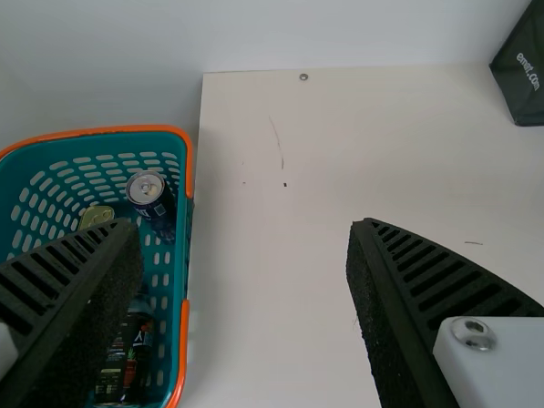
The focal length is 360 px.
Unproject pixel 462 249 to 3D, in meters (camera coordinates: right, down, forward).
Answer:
(0.244, 0.058, 0.456)

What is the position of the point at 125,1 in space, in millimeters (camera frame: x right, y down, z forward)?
(-205, -284, 485)

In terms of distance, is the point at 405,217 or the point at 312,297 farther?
the point at 405,217

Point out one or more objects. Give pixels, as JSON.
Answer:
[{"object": "basket", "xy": [170, 311]}]

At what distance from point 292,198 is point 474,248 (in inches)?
9.50

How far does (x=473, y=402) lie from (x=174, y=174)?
1.794 ft

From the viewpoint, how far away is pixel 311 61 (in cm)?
58.6

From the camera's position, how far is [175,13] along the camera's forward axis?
50.3 centimetres

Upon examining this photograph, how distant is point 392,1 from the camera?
0.49 metres

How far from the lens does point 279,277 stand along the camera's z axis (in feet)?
1.46

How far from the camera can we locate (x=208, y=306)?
43.2 cm

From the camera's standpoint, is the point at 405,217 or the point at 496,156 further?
the point at 496,156

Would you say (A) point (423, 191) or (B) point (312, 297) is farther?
(A) point (423, 191)

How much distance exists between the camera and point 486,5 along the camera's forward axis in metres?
0.50

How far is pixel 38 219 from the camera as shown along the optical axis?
1.705 feet

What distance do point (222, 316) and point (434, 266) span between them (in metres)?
0.37

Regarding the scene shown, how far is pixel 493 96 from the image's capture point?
0.56 m

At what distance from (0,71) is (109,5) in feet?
0.76
